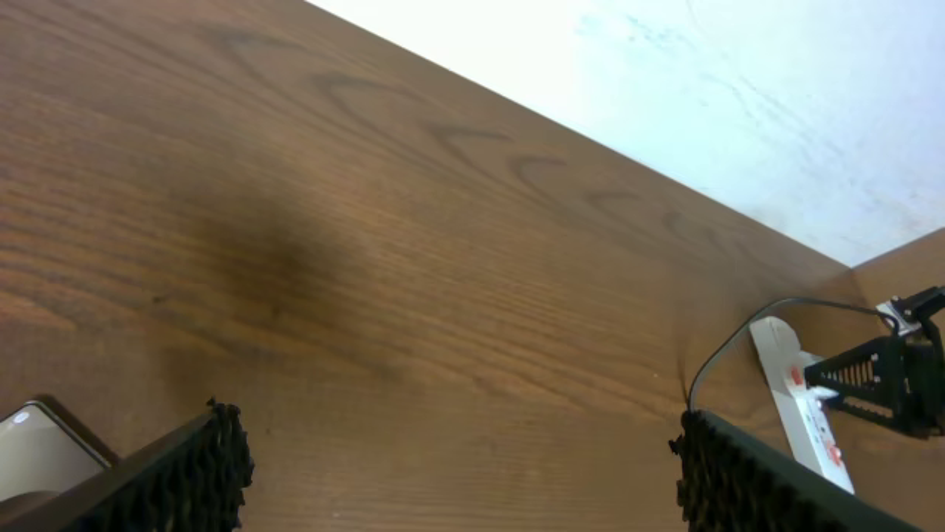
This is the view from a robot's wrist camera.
On the wrist camera, does the arm need to shift up or down to be pointed dead at the phone near column 50, row 460? Reply in plain English.
Answer:
Direction: down.
Which way is the phone near column 50, row 460 from the gripper, left or right? Reply in plain English.
Answer:
Left.
Compute the depth of the phone near column 50, row 460 in camera coordinates. Reply in plain English.
Answer:
Roughly 21.3 centimeters from the viewpoint.
